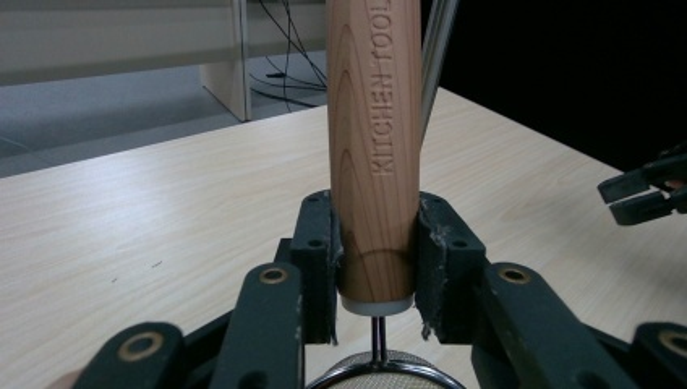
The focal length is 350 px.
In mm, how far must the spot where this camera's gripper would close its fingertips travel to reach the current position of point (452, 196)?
353

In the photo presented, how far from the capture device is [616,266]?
0.379 m

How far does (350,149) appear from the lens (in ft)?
0.300

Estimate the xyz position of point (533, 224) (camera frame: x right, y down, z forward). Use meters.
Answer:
(0.227, 0.035, 0.418)

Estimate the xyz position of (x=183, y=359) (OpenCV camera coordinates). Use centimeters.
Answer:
(-2.8, 2.8, 6.0)

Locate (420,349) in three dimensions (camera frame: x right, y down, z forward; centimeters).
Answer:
(6.0, 12.1, 27.5)

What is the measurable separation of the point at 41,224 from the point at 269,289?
14.72 inches

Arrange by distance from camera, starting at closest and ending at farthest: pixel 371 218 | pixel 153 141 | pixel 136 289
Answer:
pixel 371 218, pixel 136 289, pixel 153 141

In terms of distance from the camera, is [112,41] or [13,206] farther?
[112,41]

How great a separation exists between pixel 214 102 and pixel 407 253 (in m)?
2.260

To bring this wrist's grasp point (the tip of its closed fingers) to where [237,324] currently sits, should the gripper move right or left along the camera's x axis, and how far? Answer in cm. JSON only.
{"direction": "left", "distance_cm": 2.7}

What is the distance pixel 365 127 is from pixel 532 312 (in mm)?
55

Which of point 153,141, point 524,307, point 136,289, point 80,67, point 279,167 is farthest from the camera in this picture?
point 153,141

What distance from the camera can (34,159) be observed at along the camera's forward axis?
150.8 cm

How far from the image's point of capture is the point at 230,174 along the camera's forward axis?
42.3 centimetres

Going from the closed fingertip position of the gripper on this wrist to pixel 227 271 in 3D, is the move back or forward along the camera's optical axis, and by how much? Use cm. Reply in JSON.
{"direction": "forward", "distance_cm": 19.7}

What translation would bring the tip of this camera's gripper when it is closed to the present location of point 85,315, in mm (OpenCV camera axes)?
(-205, 84, 150)

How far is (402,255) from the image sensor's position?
9.5 cm

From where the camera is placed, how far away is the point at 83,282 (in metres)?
0.285

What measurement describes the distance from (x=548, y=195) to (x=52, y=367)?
1.775 feet

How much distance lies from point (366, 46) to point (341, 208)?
4.2 cm

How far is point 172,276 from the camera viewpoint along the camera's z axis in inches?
11.81

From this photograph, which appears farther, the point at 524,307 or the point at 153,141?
the point at 153,141

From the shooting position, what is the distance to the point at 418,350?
27.3cm

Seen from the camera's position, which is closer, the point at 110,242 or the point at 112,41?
the point at 110,242

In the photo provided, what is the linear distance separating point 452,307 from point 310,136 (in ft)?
1.489

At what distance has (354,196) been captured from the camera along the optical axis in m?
0.093
